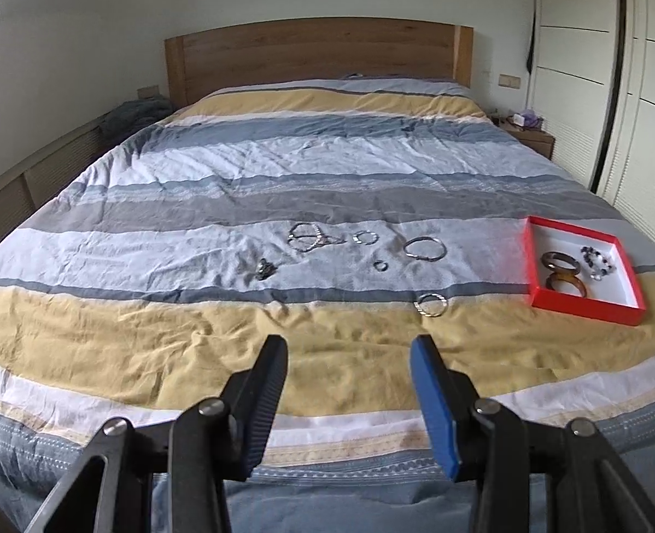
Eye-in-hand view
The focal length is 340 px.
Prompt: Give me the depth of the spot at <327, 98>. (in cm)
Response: 144.7 cm from the camera.

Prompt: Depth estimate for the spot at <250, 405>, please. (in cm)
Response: Depth: 8.1 cm.

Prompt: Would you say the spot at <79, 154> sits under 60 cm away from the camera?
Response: no

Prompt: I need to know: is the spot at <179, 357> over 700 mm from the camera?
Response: no

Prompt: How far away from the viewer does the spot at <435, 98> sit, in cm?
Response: 146.5 cm, roughly.

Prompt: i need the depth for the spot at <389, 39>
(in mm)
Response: I'd estimate 1599 mm.

